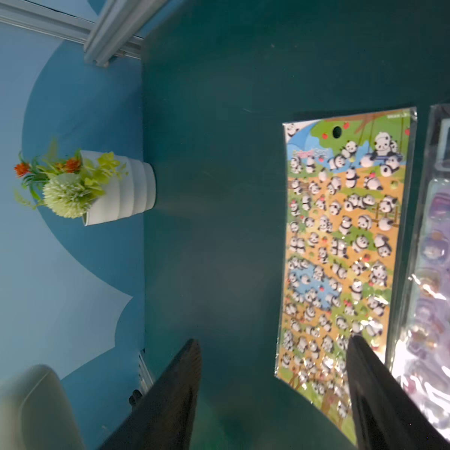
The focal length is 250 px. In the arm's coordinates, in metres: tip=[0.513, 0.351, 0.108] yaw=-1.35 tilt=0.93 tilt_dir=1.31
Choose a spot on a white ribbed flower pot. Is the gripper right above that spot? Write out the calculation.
White ribbed flower pot: pixel (128, 199)
Going straight down, the gripper lands at: (391, 297)
Gap right in the picture ≈ -0.443 m
Gap up in the picture ≈ 0.047 m
Picture right, in the arm's axes = (cos(yaw), sin(yaw)) = (cos(-1.35), sin(-1.35)) = (0.219, -0.976)
Picture up, in the arm's axes = (-sin(yaw), cos(yaw)) = (0.976, 0.219)
Move = gap right × picture right + gap up × picture up = -0.443 × (0.219, -0.976) + 0.047 × (0.976, 0.219) = (-0.051, 0.443) m
Target = tip + move = (0.513, 0.351) + (-0.051, 0.443) = (0.462, 0.794) m
Distance to move = √((-0.051)² + 0.443²) = 0.446 m
Lined up (within 0.02 m)? 0.446 ≥ 0.02, so no
